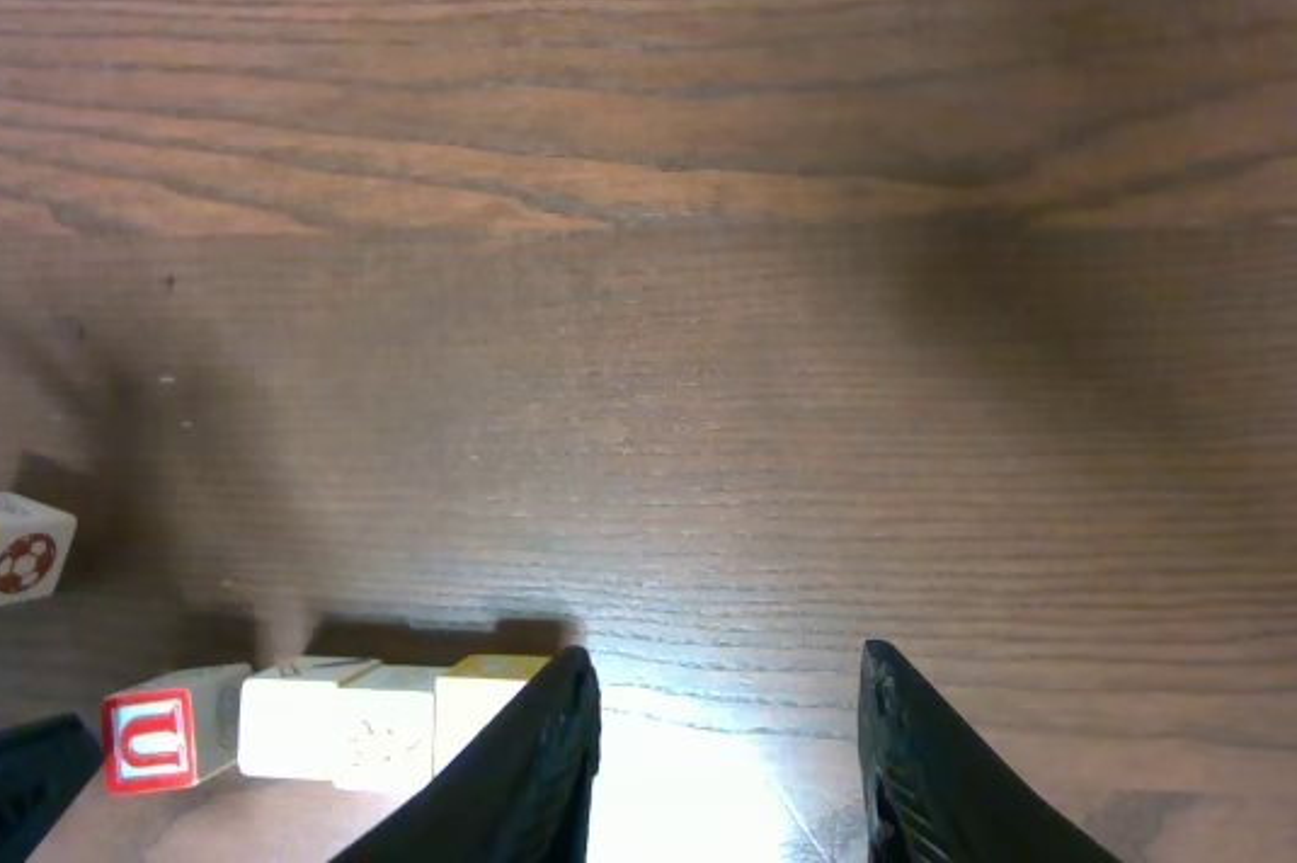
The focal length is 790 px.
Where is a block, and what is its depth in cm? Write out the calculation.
Position in the image: (6, 532)
Opposite edges: (10, 495), (10, 602)
Span in the image = 602 - 495 = 107 px
Physical span ≈ 3.6 cm
Depth = focal length · physical span / span in the image = 790 · 3.6 / 107 = 26.6 cm
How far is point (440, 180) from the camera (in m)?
0.274
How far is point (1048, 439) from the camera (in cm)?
25.3
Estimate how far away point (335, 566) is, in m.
0.270
